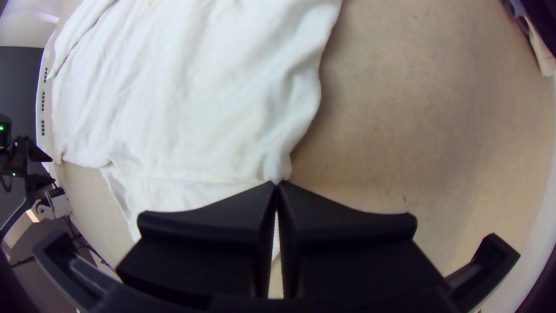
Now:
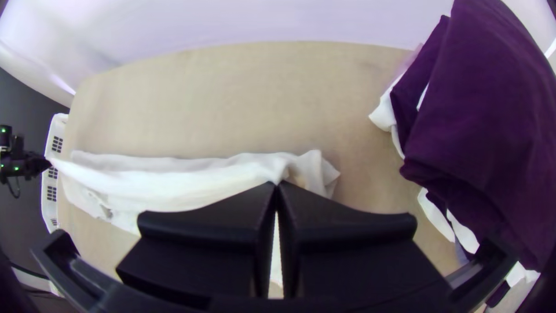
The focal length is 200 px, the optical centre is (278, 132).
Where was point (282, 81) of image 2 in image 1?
out of view
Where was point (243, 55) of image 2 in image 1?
out of view
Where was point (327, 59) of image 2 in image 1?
out of view
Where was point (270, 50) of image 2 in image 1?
out of view
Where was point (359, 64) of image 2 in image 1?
out of view
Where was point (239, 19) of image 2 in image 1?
out of view
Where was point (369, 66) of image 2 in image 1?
out of view
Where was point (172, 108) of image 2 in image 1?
out of view
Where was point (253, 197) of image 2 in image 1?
on the gripper
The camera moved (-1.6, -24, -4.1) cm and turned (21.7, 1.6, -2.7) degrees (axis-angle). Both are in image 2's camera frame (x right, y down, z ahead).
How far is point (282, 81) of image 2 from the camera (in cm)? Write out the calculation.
In image 1: out of view, so can't triangulate
Estimated depth: about 25.7 cm
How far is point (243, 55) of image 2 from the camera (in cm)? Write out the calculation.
In image 1: out of view, so can't triangulate
Estimated depth: about 28.3 cm
